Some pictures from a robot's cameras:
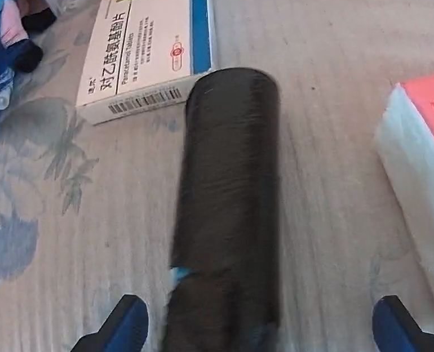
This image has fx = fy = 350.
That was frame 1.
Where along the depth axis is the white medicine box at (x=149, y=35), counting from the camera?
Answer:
171 millimeters
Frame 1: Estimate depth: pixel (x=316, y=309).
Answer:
117 millimeters
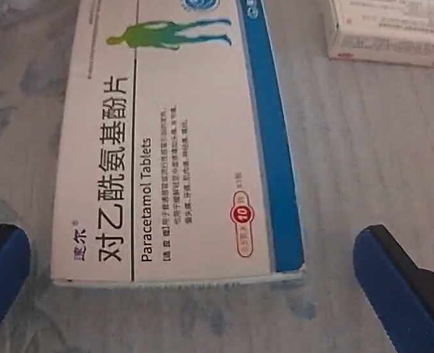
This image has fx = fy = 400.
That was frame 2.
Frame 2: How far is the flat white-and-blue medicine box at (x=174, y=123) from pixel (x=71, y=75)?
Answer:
41 millimeters
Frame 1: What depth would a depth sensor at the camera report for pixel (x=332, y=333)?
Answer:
113 millimeters
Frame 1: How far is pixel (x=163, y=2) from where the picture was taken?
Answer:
181 millimeters
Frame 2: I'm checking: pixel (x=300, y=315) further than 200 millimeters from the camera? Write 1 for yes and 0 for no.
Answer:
0
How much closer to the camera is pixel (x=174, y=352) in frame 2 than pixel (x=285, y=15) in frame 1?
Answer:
66 millimeters
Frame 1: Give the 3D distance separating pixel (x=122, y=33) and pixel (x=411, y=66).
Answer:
153 millimeters
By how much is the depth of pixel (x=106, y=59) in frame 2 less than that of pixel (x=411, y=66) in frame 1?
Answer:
22 millimeters
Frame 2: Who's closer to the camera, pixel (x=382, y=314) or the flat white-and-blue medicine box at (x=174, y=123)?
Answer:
pixel (x=382, y=314)
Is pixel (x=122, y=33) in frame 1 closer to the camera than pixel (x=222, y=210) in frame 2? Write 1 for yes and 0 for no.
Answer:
0
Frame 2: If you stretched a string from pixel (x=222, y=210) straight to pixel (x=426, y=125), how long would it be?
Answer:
90 millimeters
